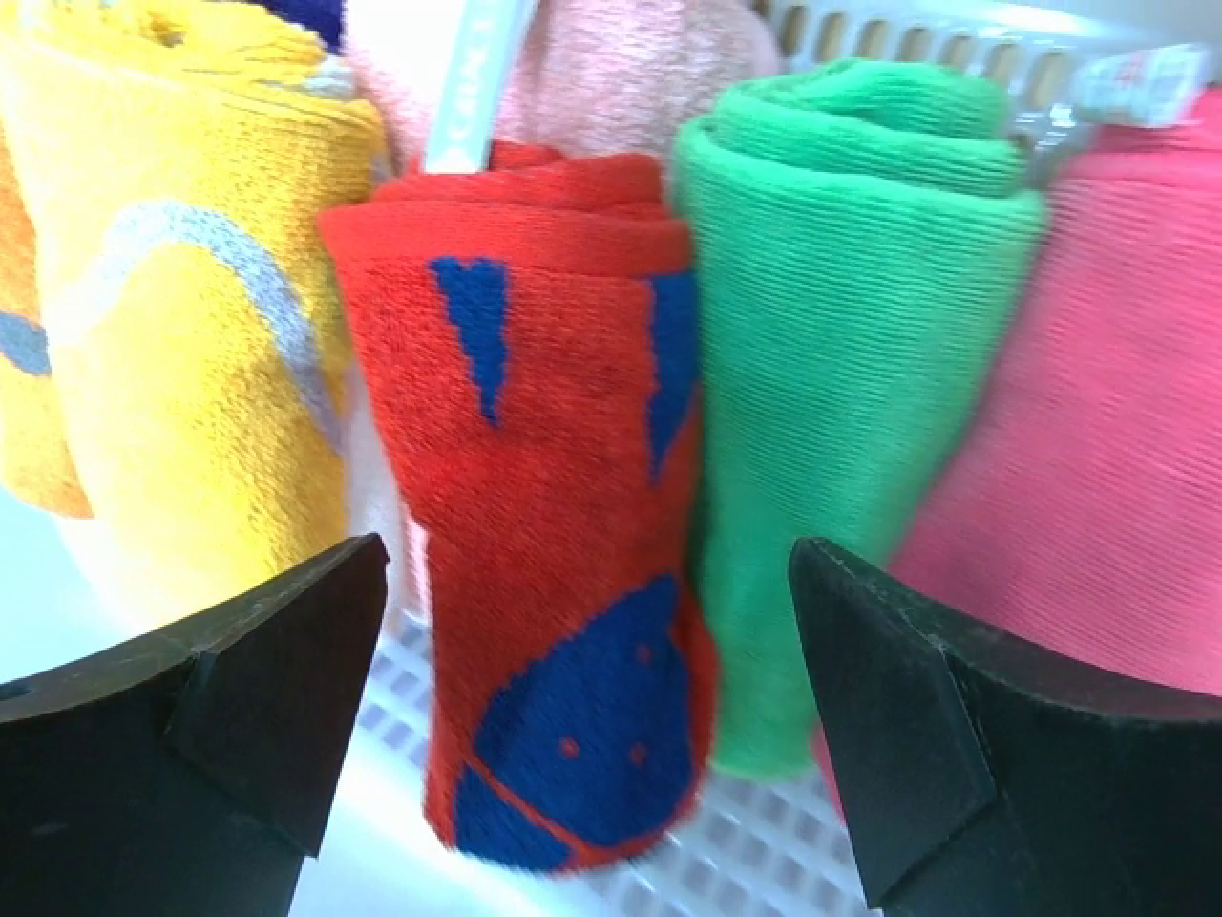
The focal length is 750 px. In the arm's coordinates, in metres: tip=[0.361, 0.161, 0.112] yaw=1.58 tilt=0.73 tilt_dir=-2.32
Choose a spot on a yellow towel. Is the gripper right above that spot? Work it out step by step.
Yellow towel: at (184, 132)
Where the gripper would land: (587, 550)
Offset right in the image ≈ -0.053 m
Offset up in the image ≈ 0.076 m
Image right, in the arm's axes = (cos(yaw), sin(yaw)) = (cos(1.58), sin(1.58)) = (-0.009, 1.000)
Image up, in the arm's axes = (-sin(yaw), cos(yaw)) = (-1.000, -0.009)
Move = offset right · image right + offset up · image up = -0.053 · (-0.009, 1.000) + 0.076 · (-1.000, -0.009) = (-0.076, -0.054) m
New position = tip + move = (0.361, 0.161) + (-0.076, -0.054) = (0.285, 0.107) m
Distance to move = √((-0.076)² + (-0.054)²) = 0.093 m
Lined up (within 0.02 m)? 0.093 ≥ 0.02, so no
